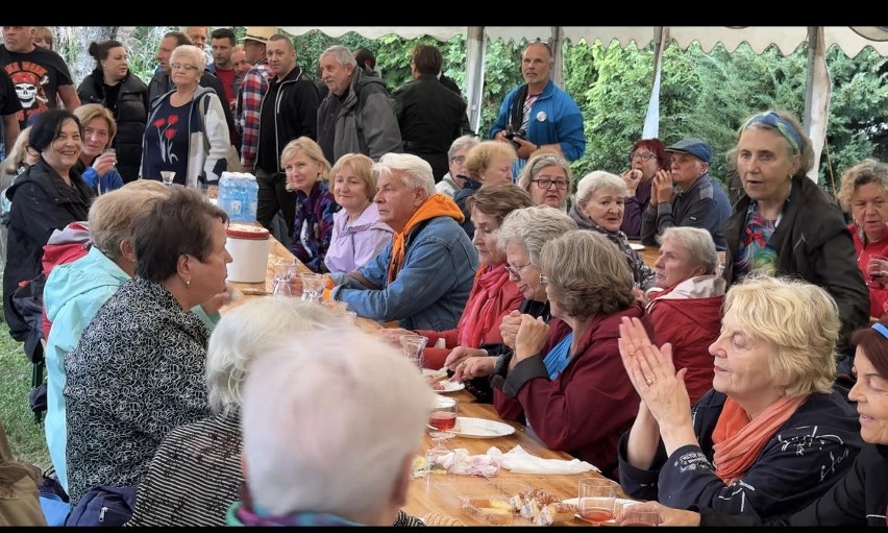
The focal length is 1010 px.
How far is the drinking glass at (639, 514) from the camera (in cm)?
211.5
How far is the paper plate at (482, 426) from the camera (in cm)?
298.4
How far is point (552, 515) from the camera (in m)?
2.26
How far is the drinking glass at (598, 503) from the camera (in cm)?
225.6
